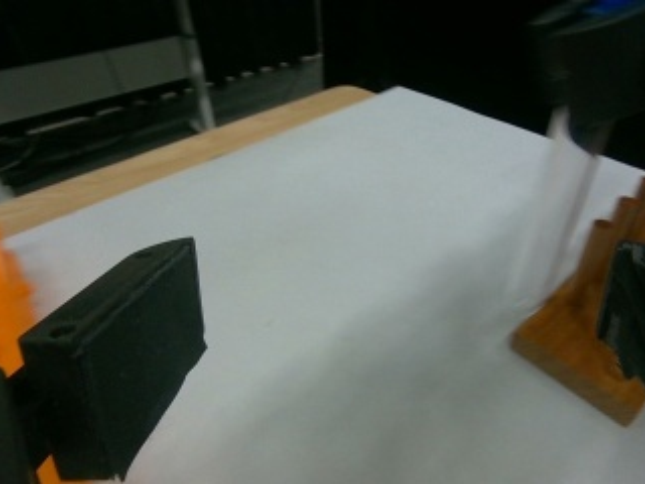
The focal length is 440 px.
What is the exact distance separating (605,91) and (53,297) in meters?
0.317

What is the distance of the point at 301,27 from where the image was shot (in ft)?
7.830

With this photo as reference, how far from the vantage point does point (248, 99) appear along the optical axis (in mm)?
2156

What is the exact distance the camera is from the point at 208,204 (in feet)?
1.207

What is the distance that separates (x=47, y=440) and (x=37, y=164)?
194.2 centimetres

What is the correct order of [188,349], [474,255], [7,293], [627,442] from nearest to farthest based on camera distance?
1. [188,349]
2. [627,442]
3. [7,293]
4. [474,255]

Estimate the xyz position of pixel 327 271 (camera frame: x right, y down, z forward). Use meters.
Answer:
(0.004, 0.020, 0.300)

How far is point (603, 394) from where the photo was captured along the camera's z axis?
0.667 feet

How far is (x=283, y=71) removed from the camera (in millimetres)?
2441

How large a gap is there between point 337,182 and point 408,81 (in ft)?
3.001

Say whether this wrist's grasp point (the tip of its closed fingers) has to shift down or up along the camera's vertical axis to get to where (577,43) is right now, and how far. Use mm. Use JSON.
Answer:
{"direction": "up", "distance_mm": 52}

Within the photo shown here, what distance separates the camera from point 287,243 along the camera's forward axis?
1.072ft

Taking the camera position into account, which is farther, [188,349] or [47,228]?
[47,228]

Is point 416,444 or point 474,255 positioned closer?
point 416,444

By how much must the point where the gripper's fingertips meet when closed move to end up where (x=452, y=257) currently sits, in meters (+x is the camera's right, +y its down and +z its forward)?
(0.074, 0.003, 0.193)

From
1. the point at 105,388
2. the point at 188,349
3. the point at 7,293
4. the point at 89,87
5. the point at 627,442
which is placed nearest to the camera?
the point at 105,388

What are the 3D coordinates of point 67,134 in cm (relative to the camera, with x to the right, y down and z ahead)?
(-104.0, -44.3, 188.0)

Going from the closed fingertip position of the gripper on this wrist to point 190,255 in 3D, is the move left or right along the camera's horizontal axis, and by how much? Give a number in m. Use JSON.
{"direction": "left", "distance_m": 0.045}

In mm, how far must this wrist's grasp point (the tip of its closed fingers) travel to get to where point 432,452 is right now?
131

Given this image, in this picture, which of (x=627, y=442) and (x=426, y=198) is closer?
(x=627, y=442)

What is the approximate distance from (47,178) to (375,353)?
67.90 inches

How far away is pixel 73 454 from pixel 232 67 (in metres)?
2.418

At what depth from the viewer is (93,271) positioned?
1.022 feet

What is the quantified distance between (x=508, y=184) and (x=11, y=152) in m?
1.932

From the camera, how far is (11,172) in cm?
165.4

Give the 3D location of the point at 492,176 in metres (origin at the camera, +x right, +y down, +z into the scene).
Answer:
(0.155, -0.060, 0.386)

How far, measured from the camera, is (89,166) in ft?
5.525
